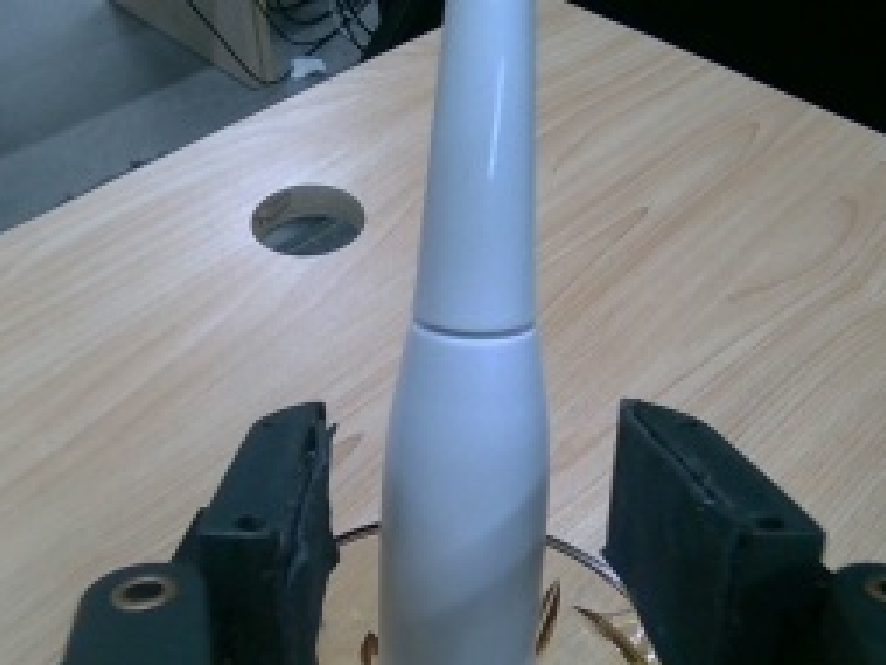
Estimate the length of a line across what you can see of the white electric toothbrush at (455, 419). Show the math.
Physical size ≈ 1.8 cm
Edge pixels: (392, 415), (546, 425)
Size in pixels = √((546 − 392)² + (425 − 415)²) = 154 px
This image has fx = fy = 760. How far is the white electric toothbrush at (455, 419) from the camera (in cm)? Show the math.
Distance = focal length × physical size / size in pixels = 760 × 1.8 / 154 = 8.9 cm
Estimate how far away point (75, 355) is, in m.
0.281
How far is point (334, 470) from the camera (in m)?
0.250
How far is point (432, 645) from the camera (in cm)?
9.4
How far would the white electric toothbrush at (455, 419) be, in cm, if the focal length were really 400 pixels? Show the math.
Distance = focal length × physical size / size in pixels = 400 × 1.8 / 154 = 4.7 cm
